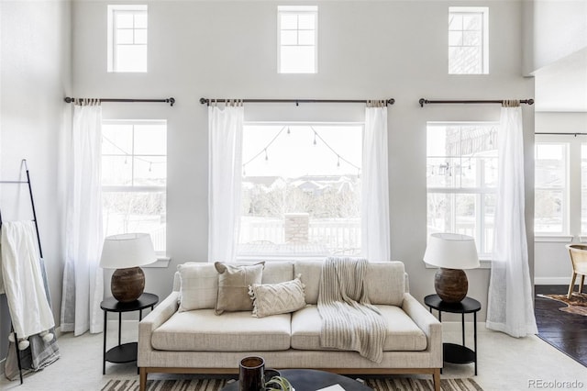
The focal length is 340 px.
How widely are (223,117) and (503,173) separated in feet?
9.60

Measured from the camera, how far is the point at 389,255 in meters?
3.41

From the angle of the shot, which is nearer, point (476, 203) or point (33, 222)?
point (33, 222)

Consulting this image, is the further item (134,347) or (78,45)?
(78,45)

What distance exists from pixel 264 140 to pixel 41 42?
2272mm

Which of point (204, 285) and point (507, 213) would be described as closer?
point (204, 285)

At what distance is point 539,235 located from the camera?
16.7 feet

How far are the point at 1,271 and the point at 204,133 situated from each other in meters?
2.04

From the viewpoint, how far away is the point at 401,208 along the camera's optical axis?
3.54 meters

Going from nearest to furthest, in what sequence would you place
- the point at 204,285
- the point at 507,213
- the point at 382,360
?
the point at 382,360, the point at 204,285, the point at 507,213

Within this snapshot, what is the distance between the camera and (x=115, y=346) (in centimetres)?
312

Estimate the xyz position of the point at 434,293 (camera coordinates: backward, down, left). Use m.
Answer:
(-3.52, 1.02, -1.47)

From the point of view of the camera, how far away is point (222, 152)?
3445 millimetres

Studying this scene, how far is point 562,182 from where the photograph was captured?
5094 millimetres

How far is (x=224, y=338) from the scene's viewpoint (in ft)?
7.91

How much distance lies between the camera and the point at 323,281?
2.97 meters

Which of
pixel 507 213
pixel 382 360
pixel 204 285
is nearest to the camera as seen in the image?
pixel 382 360

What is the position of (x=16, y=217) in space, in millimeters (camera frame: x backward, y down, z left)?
(-2822, 189, 2328)

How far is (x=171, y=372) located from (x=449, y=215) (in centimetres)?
307

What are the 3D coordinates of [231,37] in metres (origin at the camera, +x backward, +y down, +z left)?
(-3.54, -1.67, 0.65)

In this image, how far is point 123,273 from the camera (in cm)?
285

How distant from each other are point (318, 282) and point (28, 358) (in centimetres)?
245

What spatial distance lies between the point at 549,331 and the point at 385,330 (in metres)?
2.26
